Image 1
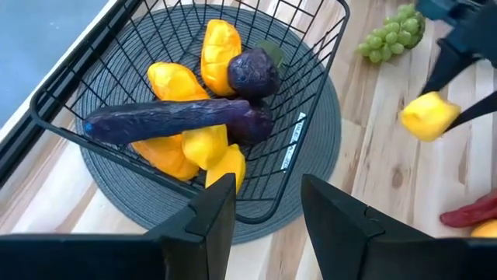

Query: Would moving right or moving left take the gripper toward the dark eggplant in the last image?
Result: Left
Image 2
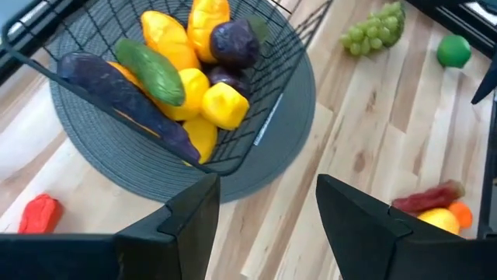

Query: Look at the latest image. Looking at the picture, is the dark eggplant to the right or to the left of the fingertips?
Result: Left
